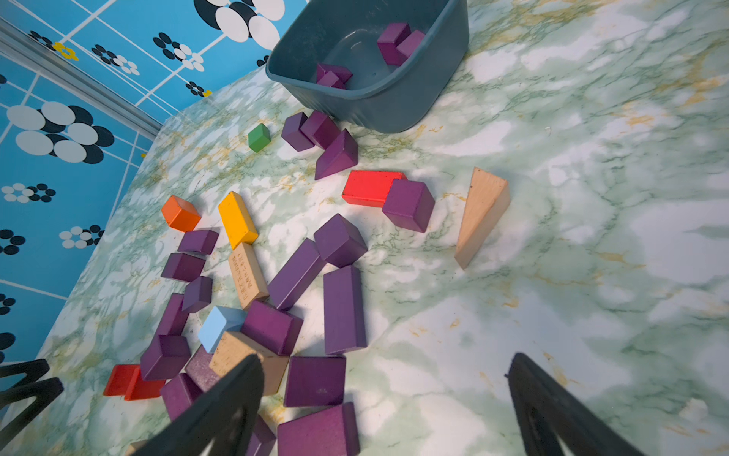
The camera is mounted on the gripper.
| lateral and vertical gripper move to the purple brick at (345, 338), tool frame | Left 2.6 cm, down 6.8 cm. |
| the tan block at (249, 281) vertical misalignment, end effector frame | Down 7.7 cm. |
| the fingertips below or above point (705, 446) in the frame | Above. |
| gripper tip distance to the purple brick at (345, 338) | 10.1 cm. |
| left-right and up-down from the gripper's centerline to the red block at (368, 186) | Left 1.1 cm, up 1.0 cm. |
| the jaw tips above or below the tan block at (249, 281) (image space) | Below. |
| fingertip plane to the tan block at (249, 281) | 14.3 cm. |
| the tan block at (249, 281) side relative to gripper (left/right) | Left. |
